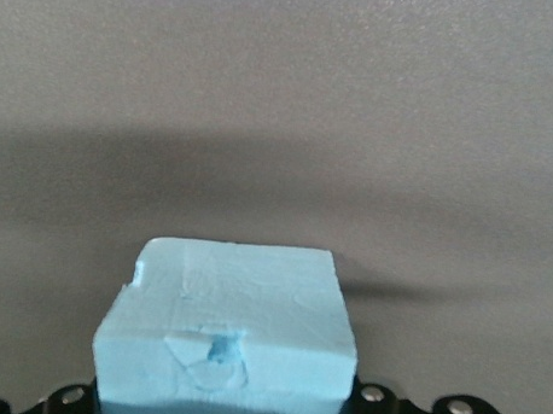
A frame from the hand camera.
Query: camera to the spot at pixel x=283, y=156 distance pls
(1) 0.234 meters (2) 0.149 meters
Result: 2
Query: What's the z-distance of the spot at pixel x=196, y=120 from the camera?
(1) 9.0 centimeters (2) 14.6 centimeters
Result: 2
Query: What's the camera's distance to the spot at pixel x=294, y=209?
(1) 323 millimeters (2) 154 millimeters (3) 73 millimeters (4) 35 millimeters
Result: 2
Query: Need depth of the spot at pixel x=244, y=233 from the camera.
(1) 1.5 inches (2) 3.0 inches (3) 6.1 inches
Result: 3
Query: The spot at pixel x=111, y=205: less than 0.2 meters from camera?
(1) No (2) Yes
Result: 2
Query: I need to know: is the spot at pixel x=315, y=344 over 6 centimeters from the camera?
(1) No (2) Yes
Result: 2
